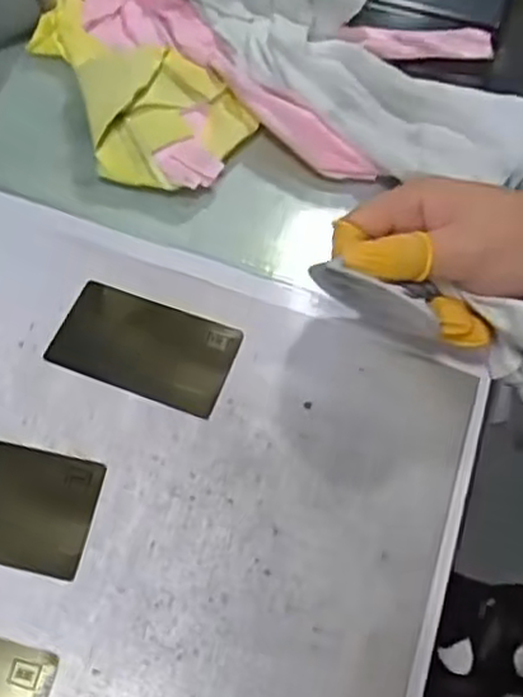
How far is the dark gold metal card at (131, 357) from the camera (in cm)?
37.6
